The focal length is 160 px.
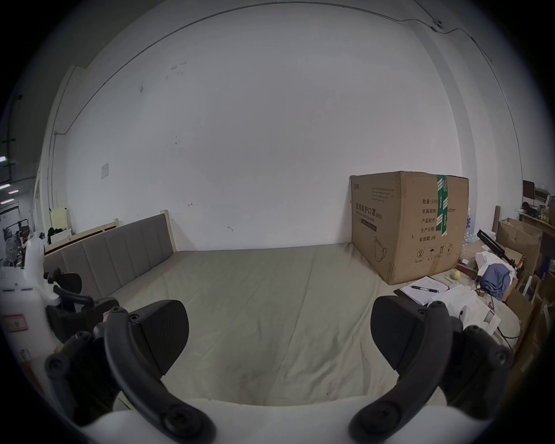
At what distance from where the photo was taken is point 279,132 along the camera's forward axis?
3.474 ft

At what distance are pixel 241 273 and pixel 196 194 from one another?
76.0 cm

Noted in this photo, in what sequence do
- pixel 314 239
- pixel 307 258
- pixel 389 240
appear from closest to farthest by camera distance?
pixel 389 240
pixel 307 258
pixel 314 239

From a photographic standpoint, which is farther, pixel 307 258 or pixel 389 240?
pixel 307 258

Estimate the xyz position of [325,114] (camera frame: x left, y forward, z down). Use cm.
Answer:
(-35.0, 99.2, -77.8)

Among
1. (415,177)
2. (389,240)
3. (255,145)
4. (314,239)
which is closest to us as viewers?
(415,177)

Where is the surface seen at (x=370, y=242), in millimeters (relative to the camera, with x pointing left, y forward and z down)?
(-522, 823, 115)

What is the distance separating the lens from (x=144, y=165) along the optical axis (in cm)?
116.5

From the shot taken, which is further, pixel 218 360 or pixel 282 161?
pixel 282 161

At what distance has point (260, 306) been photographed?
589 millimetres

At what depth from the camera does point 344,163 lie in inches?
42.10

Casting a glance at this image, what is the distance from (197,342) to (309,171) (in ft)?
3.725

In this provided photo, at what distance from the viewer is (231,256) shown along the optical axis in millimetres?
1116

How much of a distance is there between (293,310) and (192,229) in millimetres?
1093

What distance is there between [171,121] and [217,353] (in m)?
1.645

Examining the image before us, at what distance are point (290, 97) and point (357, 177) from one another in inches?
29.66

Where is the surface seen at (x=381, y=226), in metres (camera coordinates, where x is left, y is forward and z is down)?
(-0.504, 0.699, 0.021)

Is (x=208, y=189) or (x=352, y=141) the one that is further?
(x=208, y=189)

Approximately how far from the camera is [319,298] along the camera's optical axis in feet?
1.989

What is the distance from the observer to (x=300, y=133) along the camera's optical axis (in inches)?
41.29

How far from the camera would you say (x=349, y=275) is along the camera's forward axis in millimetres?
738

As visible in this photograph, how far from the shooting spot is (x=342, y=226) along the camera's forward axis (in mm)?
1170

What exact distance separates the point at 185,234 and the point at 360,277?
4.402 ft
